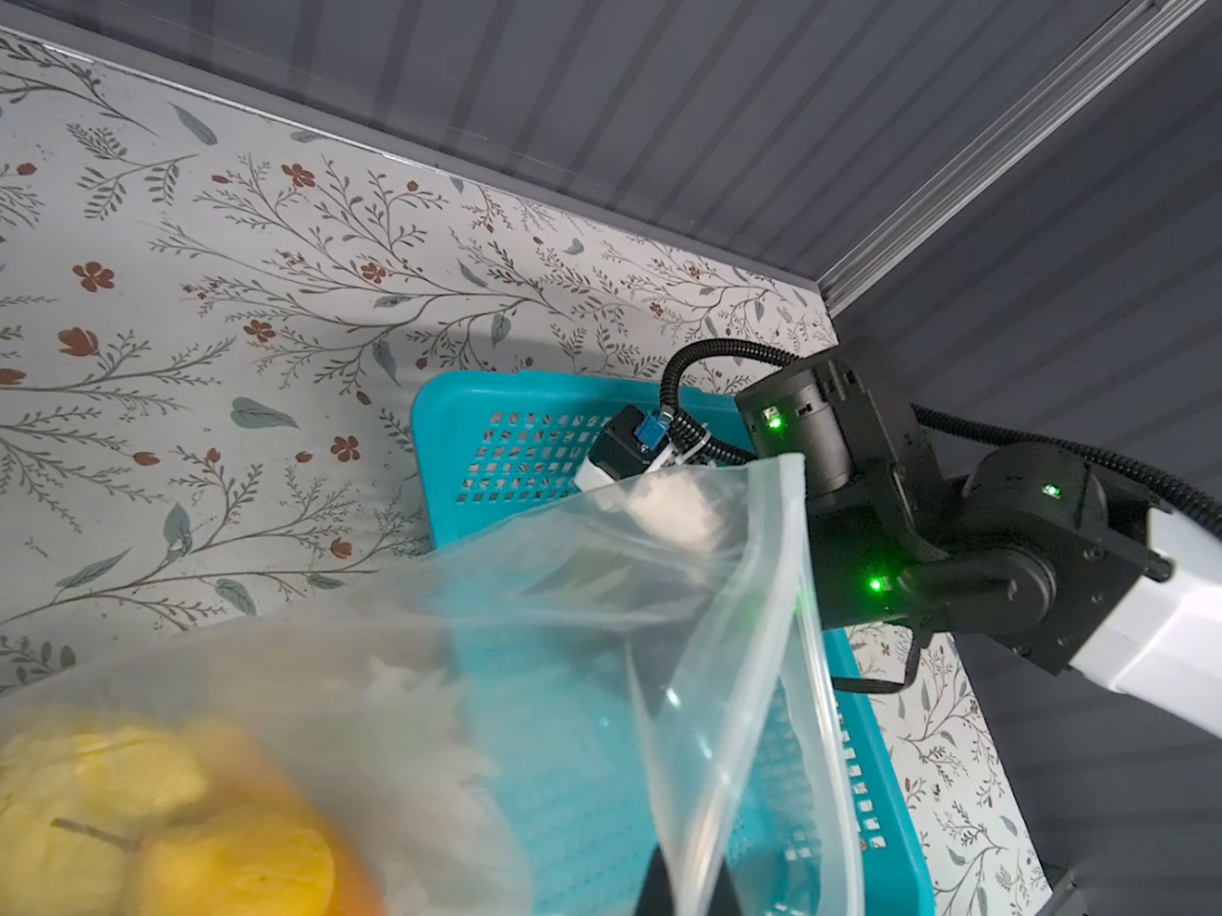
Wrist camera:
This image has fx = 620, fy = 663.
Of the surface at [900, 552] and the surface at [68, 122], the surface at [900, 552] is higher.
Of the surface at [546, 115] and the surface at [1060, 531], the surface at [546, 115] is lower.
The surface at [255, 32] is 2.0 centimetres above the table.
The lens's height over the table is 37.0 centimetres.
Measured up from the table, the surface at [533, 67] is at 7.9 centimetres.
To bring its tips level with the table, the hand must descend 28.3 centimetres.
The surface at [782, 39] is 19.2 centimetres above the table.
